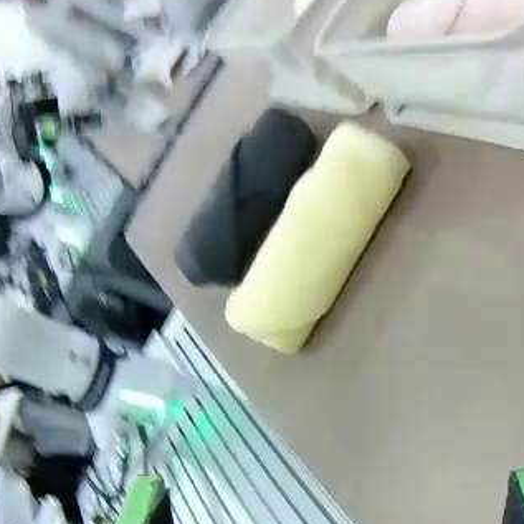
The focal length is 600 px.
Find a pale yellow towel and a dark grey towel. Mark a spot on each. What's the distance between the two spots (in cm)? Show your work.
Pale yellow towel: pixel (339, 200), depth ≈ 50.7 cm
Dark grey towel: pixel (225, 233), depth ≈ 65.0 cm
Difference across the image ≈ 12.9 cm
Depth difference = 65.0 - 50.7 = 14.3 cm
Distance = sqrt(difference across the image^2 + depth difference^2) = sqrt(12.9^2 + 14.3^2) = 19.3 cm
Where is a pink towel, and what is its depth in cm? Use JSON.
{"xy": [493, 2], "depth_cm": 43.3}
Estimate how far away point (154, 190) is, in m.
1.035
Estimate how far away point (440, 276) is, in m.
0.471
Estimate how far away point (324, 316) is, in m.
0.553
